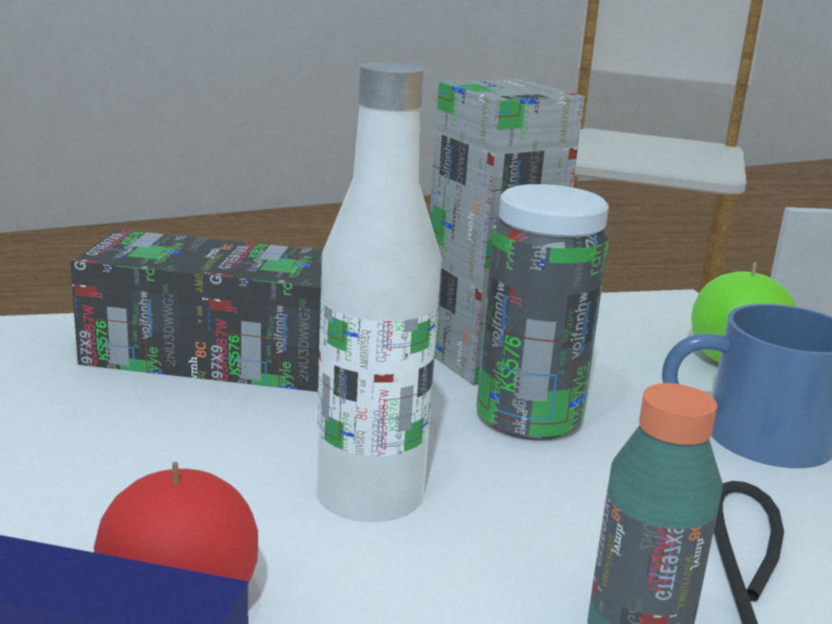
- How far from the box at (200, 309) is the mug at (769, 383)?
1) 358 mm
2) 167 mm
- 1) 358 mm
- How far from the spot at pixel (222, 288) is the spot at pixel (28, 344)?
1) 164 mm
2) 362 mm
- 1) 164 mm
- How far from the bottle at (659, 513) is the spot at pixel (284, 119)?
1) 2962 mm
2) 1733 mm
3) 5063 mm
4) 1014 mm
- 1) 2962 mm
